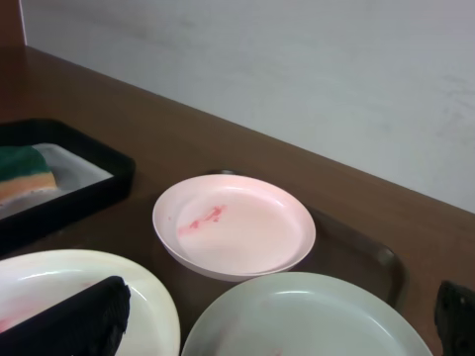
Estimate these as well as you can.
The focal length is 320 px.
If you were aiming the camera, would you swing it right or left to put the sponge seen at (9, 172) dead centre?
left
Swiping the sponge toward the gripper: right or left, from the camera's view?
right
